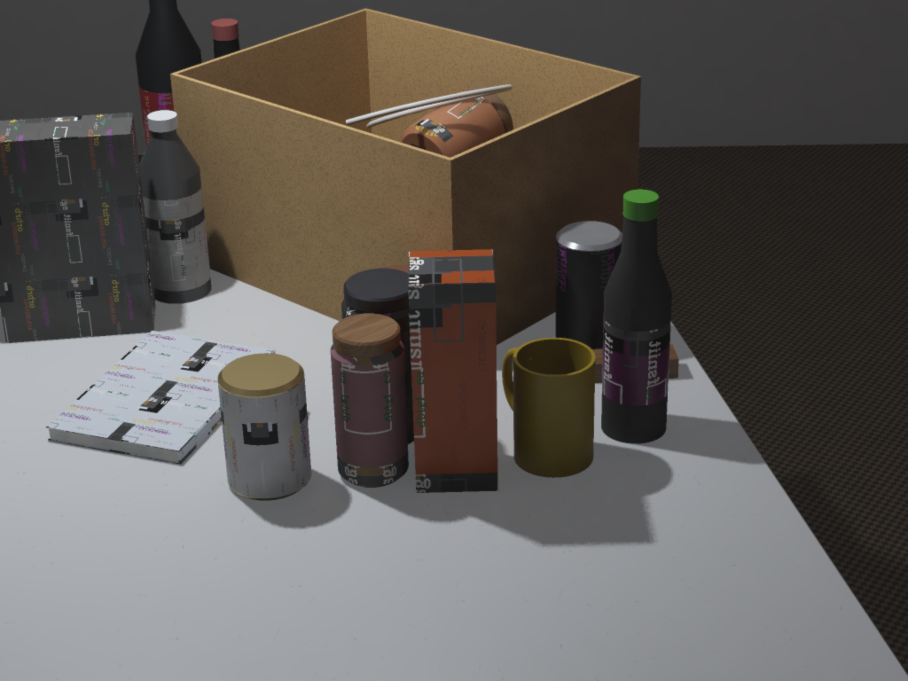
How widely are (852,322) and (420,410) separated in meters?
2.333

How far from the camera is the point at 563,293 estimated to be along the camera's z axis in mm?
1669

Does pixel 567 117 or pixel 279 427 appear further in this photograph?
pixel 567 117

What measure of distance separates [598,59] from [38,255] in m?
2.890

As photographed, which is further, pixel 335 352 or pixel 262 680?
pixel 335 352

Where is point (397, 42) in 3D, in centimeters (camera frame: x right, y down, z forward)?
(-6.6, -34.9, 198.6)

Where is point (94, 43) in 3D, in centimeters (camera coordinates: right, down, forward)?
(-93.4, -77.1, 440.7)

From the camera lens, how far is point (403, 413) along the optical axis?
4.814 ft

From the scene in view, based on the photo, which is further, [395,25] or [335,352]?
[395,25]

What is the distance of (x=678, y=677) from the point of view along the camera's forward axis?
4.101 feet

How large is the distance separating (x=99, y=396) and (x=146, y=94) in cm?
50.0

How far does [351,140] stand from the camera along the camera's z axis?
1.656 metres

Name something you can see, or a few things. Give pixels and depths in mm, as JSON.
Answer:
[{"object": "box", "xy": [454, 370], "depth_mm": 1420}, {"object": "jar", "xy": [370, 400], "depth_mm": 1439}]

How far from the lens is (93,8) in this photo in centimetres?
436.3

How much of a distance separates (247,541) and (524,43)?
3137 mm

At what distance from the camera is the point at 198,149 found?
71.94 inches

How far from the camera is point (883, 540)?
9.464ft

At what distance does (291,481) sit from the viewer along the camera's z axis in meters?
1.468
